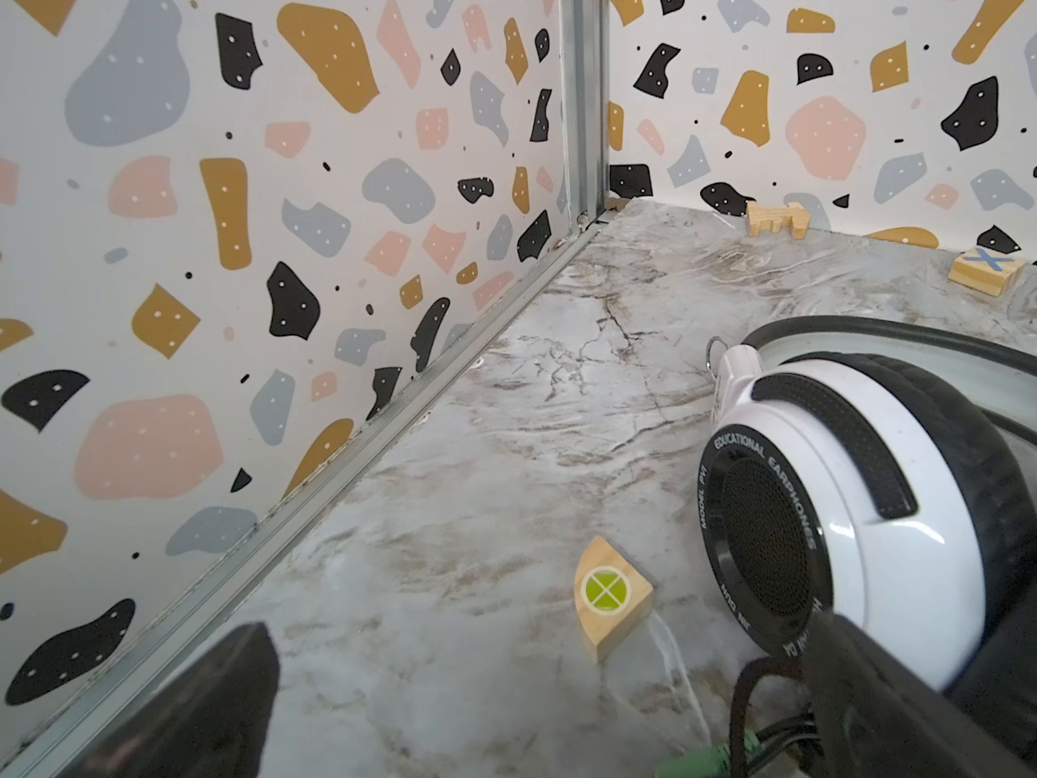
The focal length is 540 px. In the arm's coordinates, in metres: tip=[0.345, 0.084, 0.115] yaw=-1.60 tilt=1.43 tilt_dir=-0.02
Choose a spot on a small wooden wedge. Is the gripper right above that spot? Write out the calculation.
Small wooden wedge: pixel (607, 600)
Spot straight below the gripper: below the picture
Gap right in the picture ≈ 0.019 m
Gap up in the picture ≈ 0.066 m
Picture right, in the arm's axes = (cos(yaw), sin(yaw)) = (cos(-1.60), sin(-1.60)) = (-0.029, -1.000)
Picture up, in the arm's axes = (-sin(yaw), cos(yaw)) = (1.000, -0.029)
Move = gap right * picture right + gap up * picture up = 0.019 * (-0.029, -1.000) + 0.066 * (1.000, -0.029) = (0.065, -0.021) m
Target = tip + move = (0.345, 0.084) + (0.065, -0.021) = (0.410, 0.063) m
Length of the move = sqrt(0.065^2 + (-0.021)^2) = 0.068 m
Lined up (within 0.02 m)? 0.068 >= 0.02, so no
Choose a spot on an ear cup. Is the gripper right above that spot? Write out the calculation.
Ear cup: pixel (865, 508)
Spot straight below the gripper: below the picture
Gap right in the picture ≈ 0.082 m
Gap up in the picture ≈ 0.041 m
Picture right, in the arm's axes = (cos(yaw), sin(yaw)) = (cos(-1.60), sin(-1.60)) = (-0.029, -1.000)
Picture up, in the arm's axes = (-sin(yaw), cos(yaw)) = (1.000, -0.029)
Move = gap right * picture right + gap up * picture up = 0.082 * (-0.029, -1.000) + 0.041 * (1.000, -0.029) = (0.039, -0.083) m
Target = tip + move = (0.345, 0.084) + (0.039, -0.083) = (0.384, 0.001) m
Length of the move = sqrt(0.039^2 + (-0.083)^2) = 0.092 m
Lined up (within 0.02 m)? 0.092 >= 0.02, so no
